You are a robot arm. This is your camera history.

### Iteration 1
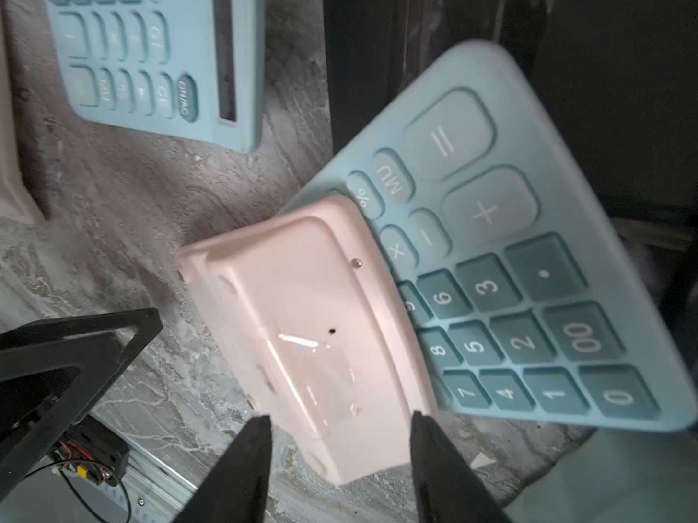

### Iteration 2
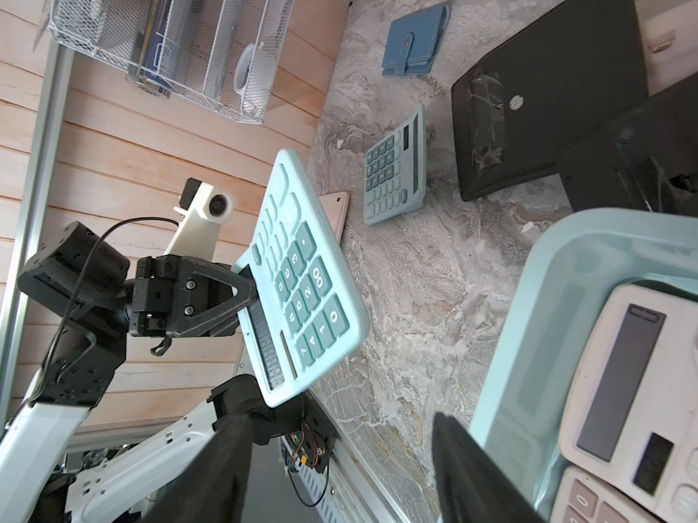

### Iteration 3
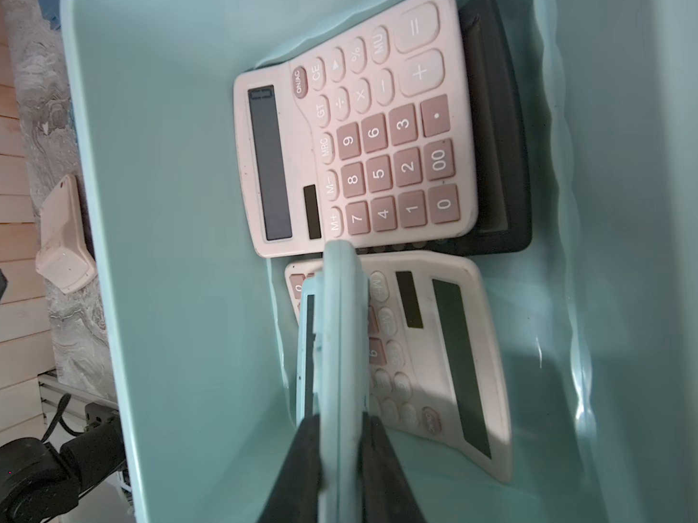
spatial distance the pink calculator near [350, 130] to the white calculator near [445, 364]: 5.2 inches.
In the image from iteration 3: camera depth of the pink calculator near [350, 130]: 7.3 inches.
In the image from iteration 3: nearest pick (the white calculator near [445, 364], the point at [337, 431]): The point at [337, 431].
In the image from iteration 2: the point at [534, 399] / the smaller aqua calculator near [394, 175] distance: 12.5 inches.
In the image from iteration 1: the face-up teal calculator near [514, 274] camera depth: 3.8 inches.
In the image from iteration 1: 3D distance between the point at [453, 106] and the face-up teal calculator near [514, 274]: 1.9 inches.
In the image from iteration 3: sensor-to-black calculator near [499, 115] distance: 6.2 inches.
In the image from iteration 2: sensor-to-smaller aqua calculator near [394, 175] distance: 17.8 inches.
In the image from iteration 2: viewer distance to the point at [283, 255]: 8.8 inches.
